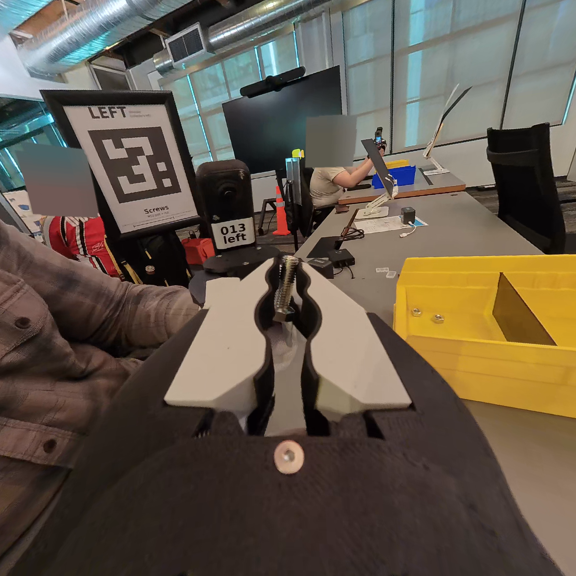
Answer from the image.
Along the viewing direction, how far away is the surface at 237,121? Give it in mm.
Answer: About 3555 mm
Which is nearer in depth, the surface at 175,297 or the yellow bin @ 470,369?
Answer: The yellow bin @ 470,369
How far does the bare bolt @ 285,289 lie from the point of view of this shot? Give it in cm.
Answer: About 13.8 cm
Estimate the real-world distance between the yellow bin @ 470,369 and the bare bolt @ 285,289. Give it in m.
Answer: About 0.252 m
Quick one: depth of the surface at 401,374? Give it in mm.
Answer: About 71 mm
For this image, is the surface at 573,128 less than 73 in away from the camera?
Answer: Nope
